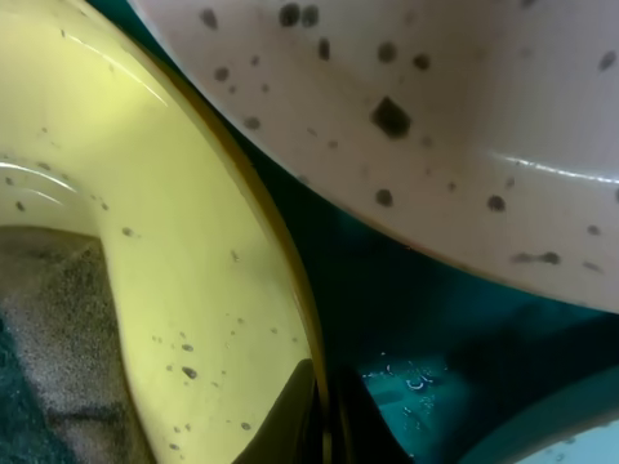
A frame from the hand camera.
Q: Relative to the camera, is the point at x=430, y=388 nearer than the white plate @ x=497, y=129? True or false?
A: false
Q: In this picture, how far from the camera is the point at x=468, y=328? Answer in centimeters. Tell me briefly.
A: Seen from the camera, the point at x=468, y=328 lies at a depth of 9.2 cm.
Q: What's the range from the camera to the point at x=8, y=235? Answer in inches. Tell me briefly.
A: The z-distance from the camera to the point at x=8, y=235 is 4.6 in.
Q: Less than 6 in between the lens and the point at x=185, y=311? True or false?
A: true
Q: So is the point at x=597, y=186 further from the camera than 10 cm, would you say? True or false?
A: false
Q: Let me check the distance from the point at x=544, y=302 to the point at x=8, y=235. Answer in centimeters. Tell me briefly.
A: The real-world distance between the point at x=544, y=302 and the point at x=8, y=235 is approximately 13.7 cm.
